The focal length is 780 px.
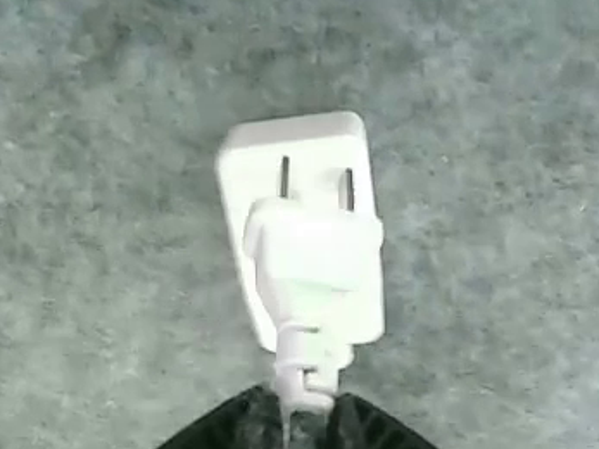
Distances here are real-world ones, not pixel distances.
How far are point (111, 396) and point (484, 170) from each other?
110 millimetres

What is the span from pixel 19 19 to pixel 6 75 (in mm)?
12

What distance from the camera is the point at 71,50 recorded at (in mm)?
169

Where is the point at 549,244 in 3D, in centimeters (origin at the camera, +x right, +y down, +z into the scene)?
(5.7, 0.4, 17.4)

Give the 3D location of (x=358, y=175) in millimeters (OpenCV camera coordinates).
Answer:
(12, -10, 154)

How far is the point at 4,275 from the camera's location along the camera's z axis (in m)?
0.192

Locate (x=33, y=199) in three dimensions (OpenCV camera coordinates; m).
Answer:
(-0.061, -0.005, 0.184)

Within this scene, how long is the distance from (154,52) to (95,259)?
0.052m

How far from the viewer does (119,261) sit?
187 millimetres

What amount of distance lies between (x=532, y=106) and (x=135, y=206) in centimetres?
9.1

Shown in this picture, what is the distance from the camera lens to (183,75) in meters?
0.169

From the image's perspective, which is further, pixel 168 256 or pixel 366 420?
pixel 168 256

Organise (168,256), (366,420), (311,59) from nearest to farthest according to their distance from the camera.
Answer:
(366,420) < (311,59) < (168,256)

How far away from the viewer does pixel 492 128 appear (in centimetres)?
16.6

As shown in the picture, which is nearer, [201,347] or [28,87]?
[28,87]

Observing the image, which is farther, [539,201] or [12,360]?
[12,360]

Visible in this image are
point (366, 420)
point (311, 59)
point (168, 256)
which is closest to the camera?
point (366, 420)

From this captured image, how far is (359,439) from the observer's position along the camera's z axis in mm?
113

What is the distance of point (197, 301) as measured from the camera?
18.9 centimetres

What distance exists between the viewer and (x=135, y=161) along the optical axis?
177mm

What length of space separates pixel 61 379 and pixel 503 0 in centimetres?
13.9

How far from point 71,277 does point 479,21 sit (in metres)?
0.110

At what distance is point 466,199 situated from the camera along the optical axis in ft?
0.565
